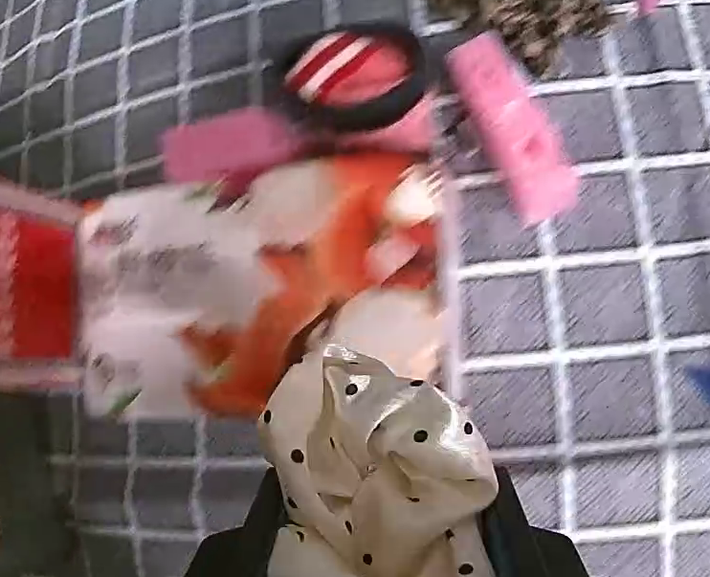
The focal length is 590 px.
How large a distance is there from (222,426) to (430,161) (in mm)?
161

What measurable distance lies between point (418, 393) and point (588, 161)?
6.37 inches

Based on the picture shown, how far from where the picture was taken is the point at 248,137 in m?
0.213

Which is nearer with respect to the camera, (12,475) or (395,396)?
(395,396)

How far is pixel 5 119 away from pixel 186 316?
26.0 cm

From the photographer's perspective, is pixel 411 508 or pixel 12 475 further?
pixel 12 475

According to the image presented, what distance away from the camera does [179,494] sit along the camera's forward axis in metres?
0.272

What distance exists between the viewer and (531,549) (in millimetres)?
91

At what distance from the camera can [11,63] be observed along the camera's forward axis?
35.2 cm

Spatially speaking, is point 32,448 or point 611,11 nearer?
point 611,11

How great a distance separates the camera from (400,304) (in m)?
0.188

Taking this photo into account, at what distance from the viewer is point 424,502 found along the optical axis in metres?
0.103

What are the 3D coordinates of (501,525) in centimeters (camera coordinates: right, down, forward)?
(2.6, 4.2, 9.7)

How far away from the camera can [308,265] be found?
19.7cm

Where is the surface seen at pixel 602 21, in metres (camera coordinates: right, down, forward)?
(0.101, -0.113, 0.214)

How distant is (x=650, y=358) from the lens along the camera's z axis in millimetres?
217

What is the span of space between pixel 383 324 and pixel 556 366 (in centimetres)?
8.5

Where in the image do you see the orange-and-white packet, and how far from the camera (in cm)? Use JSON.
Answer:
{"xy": [267, 281], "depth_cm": 20.1}
